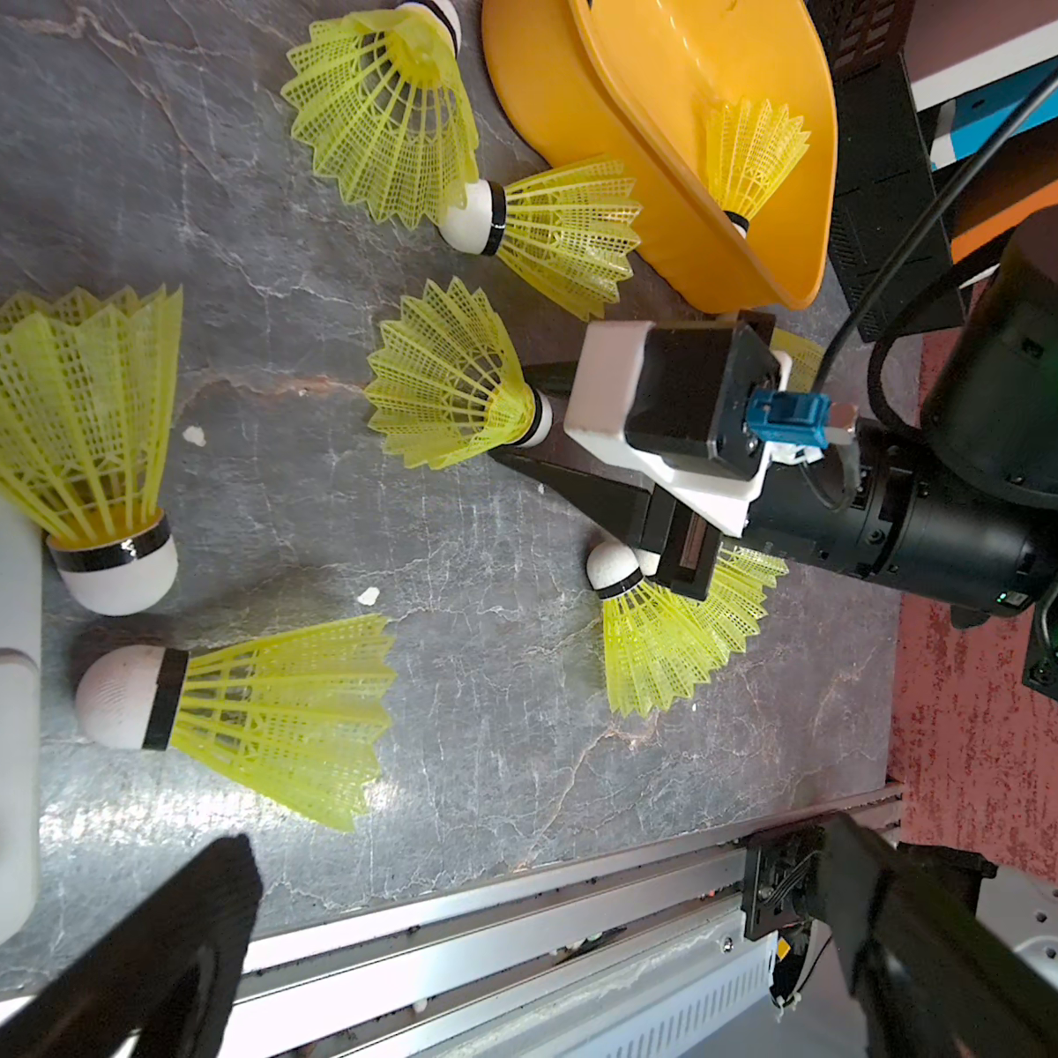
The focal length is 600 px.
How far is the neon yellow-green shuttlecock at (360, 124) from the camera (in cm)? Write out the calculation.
Physical size ≈ 6.1 cm
Edge pixels: (297, 139), (468, 99)
Size in pixels = √((468 - 297)² + (139 - 99)²) = 176 px
Depth = focal length · physical size / size in pixels = 600 · 6.1 / 176 = 20.8 cm
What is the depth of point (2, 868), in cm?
14.6
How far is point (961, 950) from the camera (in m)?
0.068
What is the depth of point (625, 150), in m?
0.258
